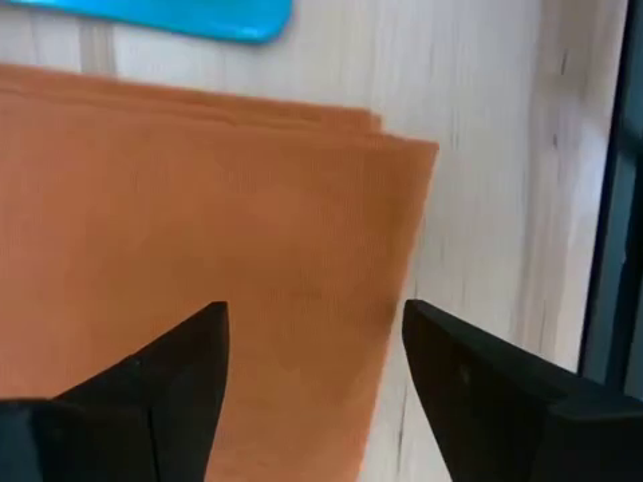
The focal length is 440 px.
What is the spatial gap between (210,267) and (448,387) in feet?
0.214

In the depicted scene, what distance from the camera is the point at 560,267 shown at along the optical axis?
0.133m

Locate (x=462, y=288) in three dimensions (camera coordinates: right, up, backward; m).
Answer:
(0.041, -0.014, -0.130)

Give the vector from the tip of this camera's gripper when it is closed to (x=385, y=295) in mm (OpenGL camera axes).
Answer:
(18, 5, -13)

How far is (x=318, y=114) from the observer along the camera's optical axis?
11.4 centimetres

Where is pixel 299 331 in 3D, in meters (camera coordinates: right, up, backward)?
(-0.006, -0.025, -0.122)

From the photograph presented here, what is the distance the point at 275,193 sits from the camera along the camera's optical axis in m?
0.114

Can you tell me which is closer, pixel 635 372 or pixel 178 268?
pixel 178 268

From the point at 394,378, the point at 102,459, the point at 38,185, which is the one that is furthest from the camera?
the point at 394,378

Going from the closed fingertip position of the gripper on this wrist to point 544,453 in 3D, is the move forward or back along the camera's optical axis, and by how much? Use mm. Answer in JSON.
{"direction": "back", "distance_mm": 47}

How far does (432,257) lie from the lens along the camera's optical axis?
127mm

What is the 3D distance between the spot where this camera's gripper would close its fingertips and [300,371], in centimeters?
2.3

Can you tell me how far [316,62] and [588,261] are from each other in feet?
0.318

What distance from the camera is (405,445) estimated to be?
13.8 cm

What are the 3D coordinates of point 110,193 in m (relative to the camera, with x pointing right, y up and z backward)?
(-0.056, 0.013, -0.109)

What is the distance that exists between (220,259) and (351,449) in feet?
0.231

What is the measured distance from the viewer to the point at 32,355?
0.377 ft

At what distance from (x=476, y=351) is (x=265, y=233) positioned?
0.060m

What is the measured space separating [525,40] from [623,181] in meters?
0.047

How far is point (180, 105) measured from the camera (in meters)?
0.108

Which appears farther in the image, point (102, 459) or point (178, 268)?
point (178, 268)

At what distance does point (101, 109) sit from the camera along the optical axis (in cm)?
10.6

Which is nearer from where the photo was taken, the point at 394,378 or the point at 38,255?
the point at 38,255

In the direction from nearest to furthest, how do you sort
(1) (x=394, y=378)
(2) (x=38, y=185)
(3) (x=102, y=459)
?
(3) (x=102, y=459), (2) (x=38, y=185), (1) (x=394, y=378)

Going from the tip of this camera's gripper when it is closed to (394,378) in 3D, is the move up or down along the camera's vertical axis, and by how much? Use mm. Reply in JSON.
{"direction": "down", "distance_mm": 21}

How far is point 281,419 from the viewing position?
0.415ft
